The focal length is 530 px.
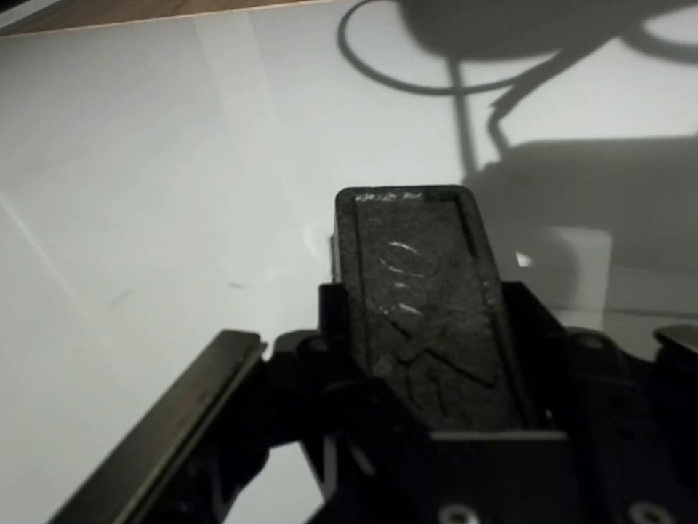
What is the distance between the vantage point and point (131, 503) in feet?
0.26

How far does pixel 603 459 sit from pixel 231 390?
0.218ft

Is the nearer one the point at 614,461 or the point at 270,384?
the point at 614,461

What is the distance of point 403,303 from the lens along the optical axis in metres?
0.15

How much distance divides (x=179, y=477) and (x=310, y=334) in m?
0.05

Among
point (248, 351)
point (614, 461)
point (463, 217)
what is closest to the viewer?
point (614, 461)

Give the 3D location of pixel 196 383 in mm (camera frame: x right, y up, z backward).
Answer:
(-31, -25, -107)

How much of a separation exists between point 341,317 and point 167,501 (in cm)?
6.8

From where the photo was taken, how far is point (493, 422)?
128mm

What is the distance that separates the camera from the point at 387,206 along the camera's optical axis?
0.577 feet

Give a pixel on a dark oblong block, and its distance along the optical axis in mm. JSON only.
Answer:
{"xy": [416, 284], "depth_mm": 155}

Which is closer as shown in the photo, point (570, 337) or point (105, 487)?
point (105, 487)

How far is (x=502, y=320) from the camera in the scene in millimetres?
147

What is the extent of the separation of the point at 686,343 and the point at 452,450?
66mm

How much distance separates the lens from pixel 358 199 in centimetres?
17.9

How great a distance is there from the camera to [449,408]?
0.13m

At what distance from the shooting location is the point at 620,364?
0.12 meters

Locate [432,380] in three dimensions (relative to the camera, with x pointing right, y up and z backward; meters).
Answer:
(0.021, -0.030, -0.135)
